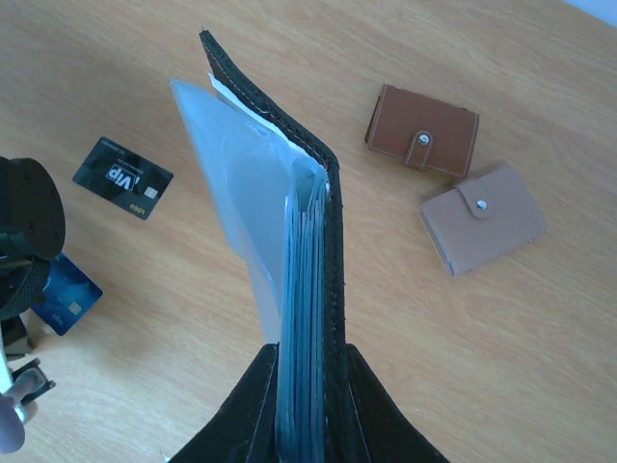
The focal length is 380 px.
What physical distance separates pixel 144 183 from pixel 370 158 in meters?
0.228

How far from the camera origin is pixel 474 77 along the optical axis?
0.412 m

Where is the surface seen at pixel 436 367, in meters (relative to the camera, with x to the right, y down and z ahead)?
(0.123, 0.130, 0.355)

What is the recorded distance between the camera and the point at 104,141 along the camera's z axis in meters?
0.377

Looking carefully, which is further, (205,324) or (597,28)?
(597,28)

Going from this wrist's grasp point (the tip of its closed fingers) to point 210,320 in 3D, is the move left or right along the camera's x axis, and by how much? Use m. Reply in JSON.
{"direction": "left", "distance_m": 0.089}

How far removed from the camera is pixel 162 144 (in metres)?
0.380

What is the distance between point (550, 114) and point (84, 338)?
524mm

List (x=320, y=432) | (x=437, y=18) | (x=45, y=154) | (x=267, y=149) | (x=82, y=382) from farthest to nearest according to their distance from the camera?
(x=437, y=18), (x=45, y=154), (x=82, y=382), (x=267, y=149), (x=320, y=432)

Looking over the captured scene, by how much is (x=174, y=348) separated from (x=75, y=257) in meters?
0.128

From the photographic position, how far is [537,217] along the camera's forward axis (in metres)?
0.366

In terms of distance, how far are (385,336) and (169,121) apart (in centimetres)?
30.2

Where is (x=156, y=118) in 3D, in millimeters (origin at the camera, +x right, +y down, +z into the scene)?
(-152, -113, 384)

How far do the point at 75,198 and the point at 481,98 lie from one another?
431 mm

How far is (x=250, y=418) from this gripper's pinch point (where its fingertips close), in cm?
3.8

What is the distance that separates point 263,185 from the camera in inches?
4.50

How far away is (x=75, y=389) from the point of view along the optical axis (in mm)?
334

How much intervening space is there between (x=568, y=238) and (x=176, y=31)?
0.464 metres

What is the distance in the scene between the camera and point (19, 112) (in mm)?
377

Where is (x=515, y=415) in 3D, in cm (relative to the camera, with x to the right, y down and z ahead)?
(19.6, 17.4, 35.1)

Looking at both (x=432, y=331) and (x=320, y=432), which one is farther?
(x=432, y=331)

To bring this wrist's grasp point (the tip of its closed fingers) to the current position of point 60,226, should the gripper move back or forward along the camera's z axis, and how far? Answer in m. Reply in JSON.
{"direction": "forward", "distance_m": 0.132}

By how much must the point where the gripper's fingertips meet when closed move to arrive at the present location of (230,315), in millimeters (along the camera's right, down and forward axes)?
(-71, 47, 258)

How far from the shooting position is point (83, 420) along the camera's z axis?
0.330 m

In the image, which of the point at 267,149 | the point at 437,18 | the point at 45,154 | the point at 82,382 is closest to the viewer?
the point at 267,149

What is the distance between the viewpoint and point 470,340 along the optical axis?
36.1 cm

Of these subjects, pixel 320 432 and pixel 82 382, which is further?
pixel 82 382
